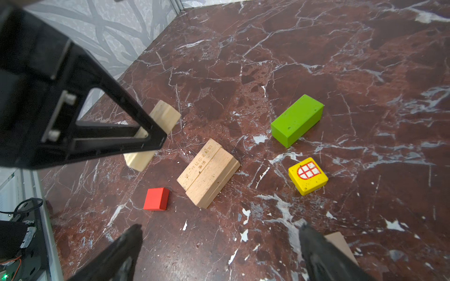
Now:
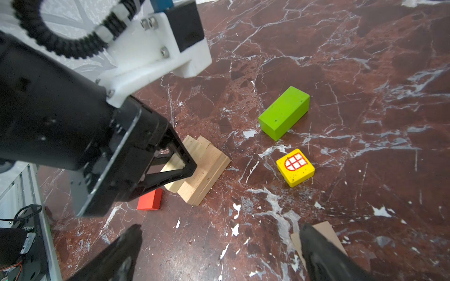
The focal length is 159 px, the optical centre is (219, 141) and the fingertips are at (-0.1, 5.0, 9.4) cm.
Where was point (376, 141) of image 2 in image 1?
[389, 154]
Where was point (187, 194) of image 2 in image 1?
[196, 197]
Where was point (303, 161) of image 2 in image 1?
[316, 170]
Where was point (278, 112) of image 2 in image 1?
[291, 119]
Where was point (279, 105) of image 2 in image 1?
[293, 112]
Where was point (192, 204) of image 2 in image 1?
[200, 207]
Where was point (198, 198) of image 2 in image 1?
[207, 201]
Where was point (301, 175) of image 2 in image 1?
[314, 184]
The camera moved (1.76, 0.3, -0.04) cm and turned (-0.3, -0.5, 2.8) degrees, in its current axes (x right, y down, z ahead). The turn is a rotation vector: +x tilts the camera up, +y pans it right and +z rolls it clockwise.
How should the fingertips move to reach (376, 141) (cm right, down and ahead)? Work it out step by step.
Match in image 1: (389, 154)
Lens distortion: small
Without the rotation = (389, 154) rotated by (0.3, 0.5, -2.8) degrees = (392, 145)
Disparity in x = 392 - 376 = 16 px
Pixels from centre = 392 - 219 = 173 px
Depth = (focal length * move right - pixels from centre * move ahead) / disparity = (159 * 1.76 - 173 * (-0.04)) / 16 = (279.84 - (-6.92)) / 16 = 286.76 / 16 = 17.9 cm
Right of the camera ~ 17.9 cm
Down from the camera ~ -0.1 cm
Offset = (right, down, depth) - fingertips = (17.9, -0.1, 17.9) - (-0.1, 5.0, 9.4) = (18.0, -5.1, 8.5) cm
Between the fingers? no
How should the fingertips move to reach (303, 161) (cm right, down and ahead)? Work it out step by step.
Match in image 1: (316, 170)
Lens distortion: small
Without the rotation = (316, 170) rotated by (0.3, 0.5, -2.8) degrees = (319, 164)
Disparity in x = 319 - 303 = 16 px
Pixels from centre = 319 - 219 = 100 px
Depth = (focal length * move right - pixels from centre * move ahead) / disparity = (159 * 1.76 - 100 * (-0.04)) / 16 = (279.84 - (-4)) / 16 = 283.84 / 16 = 17.7 cm
Right of the camera ~ 9.4 cm
Down from the camera ~ 2.1 cm
Offset = (right, down, depth) - fingertips = (9.4, 2.1, 17.7) - (-0.1, 5.0, 9.4) = (9.5, -2.9, 8.3) cm
Between the fingers? no
